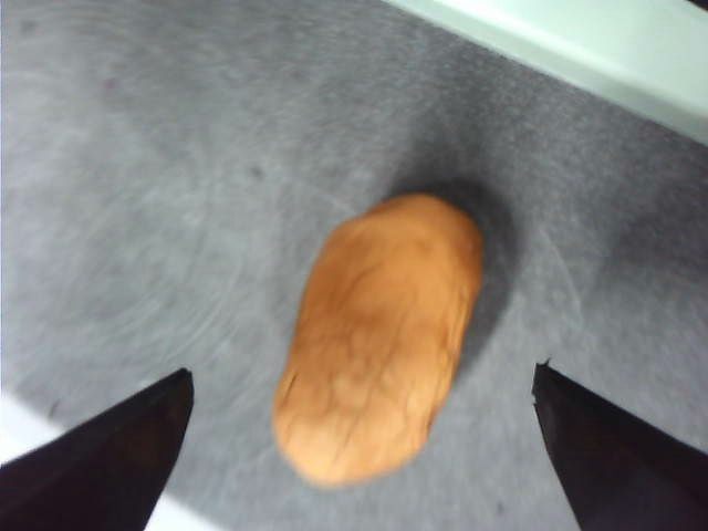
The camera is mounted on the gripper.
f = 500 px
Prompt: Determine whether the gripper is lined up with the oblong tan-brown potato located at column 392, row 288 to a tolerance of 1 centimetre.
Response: no

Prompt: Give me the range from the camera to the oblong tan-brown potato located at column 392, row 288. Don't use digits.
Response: thirteen centimetres

